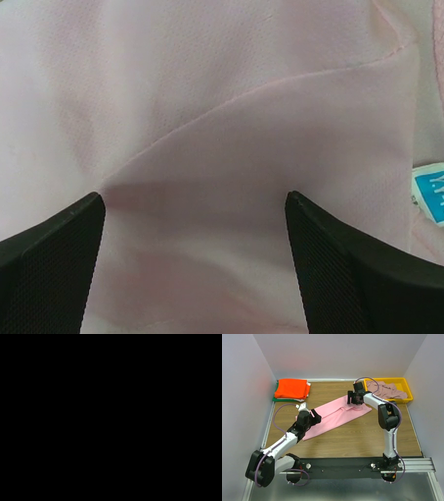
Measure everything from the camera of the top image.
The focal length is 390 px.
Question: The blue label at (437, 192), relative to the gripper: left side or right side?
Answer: Right

